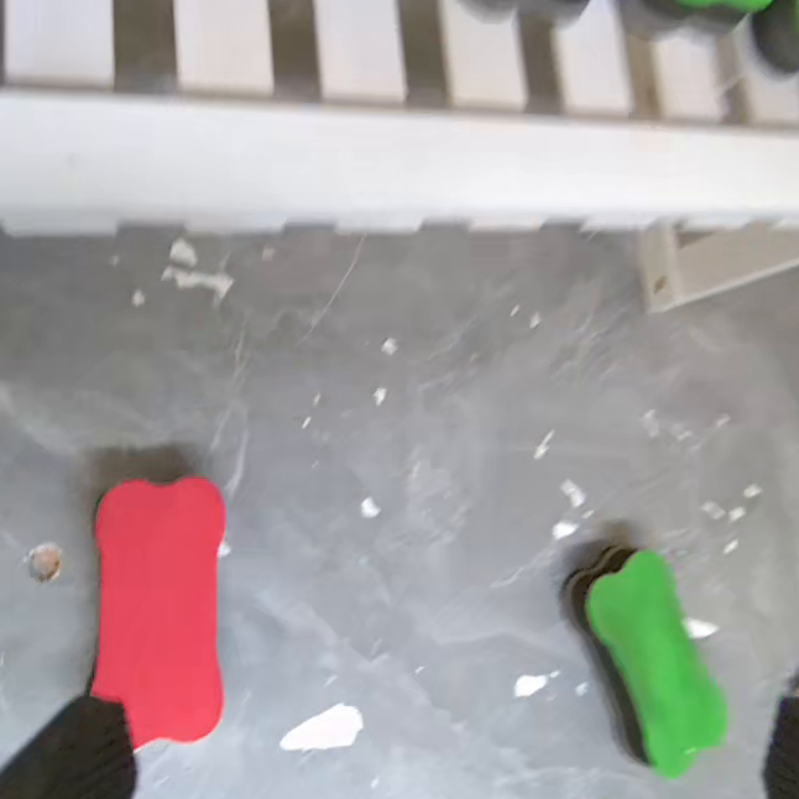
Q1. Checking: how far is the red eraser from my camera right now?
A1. 25.2 cm

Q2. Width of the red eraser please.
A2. 3.4 cm

